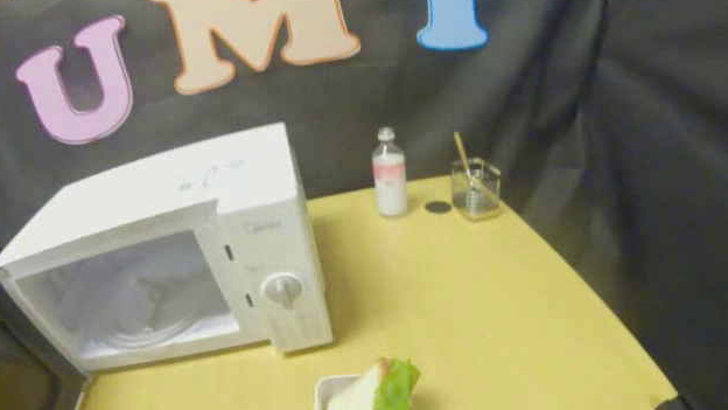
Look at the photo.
**What is the depth value of the white microwave oven near <174, 255>? [cm]**
61.3cm

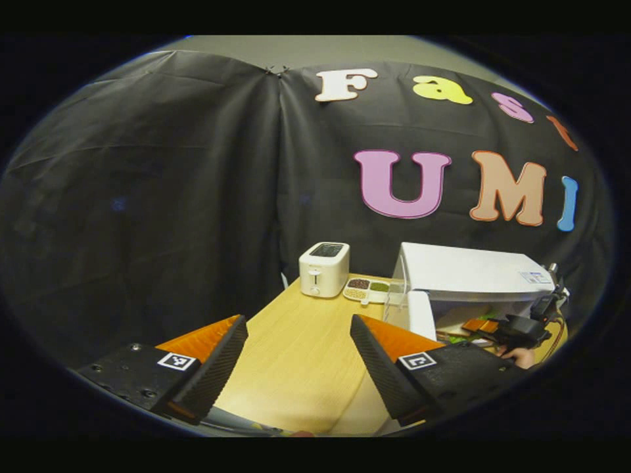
**What is the depth value of the white toaster near <323, 268>? [cm]**
57.9cm

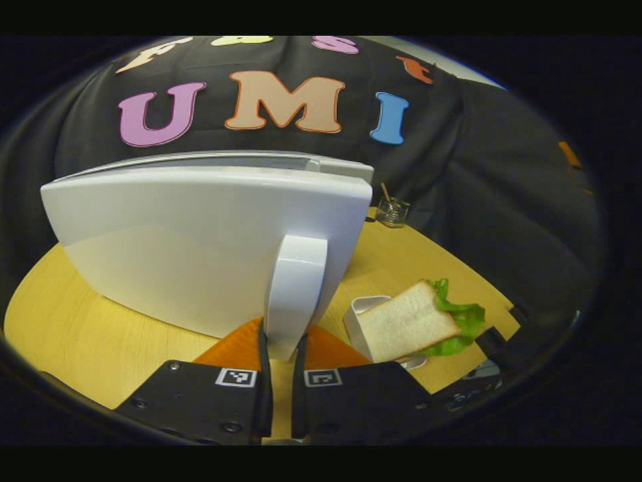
**What is the depth value of pixel <348, 349>? [cm]**
9.8cm

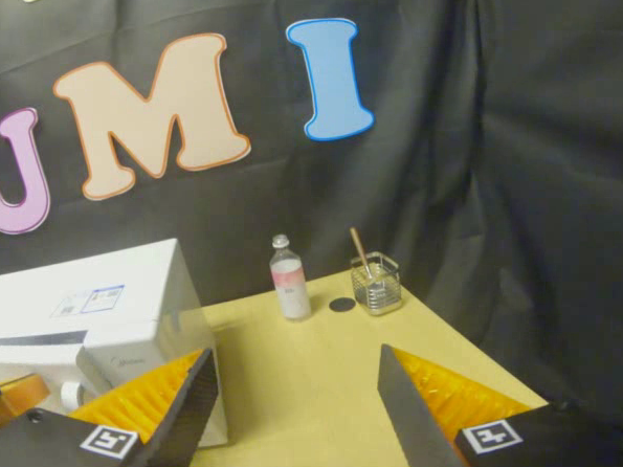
**What is the depth value of the dark disc near <342, 304>? [cm]**
69.4cm

